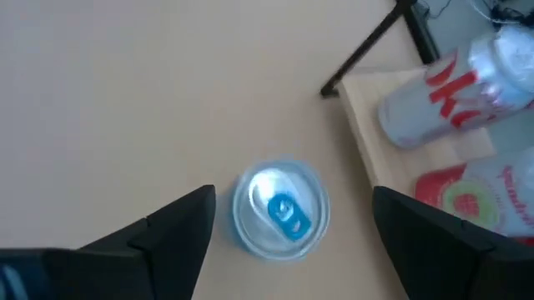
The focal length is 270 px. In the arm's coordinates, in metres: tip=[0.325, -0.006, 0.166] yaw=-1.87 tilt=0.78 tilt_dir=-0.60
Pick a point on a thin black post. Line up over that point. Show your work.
Thin black post: pixel (329, 92)
Where the gripper would land: (236, 230)
Error right in the picture ≈ 0.102 m
Error up in the picture ≈ 0.162 m
Picture right, in the arm's axes = (cos(yaw), sin(yaw)) = (cos(-1.87), sin(-1.87)) = (-0.295, -0.956)
Picture up, in the arm's axes = (-sin(yaw), cos(yaw)) = (0.956, -0.295)
Move = error right × picture right + error up × picture up = 0.102 × (-0.295, -0.956) + 0.162 × (0.956, -0.295) = (0.125, -0.145) m
Target = tip + move = (0.325, -0.006) + (0.125, -0.145) = (0.450, -0.151) m
Distance to move = √(0.125² + (-0.145)²) = 0.191 m
Lined up before moving (within 0.02 m)? 0.191 ≥ 0.02, so no
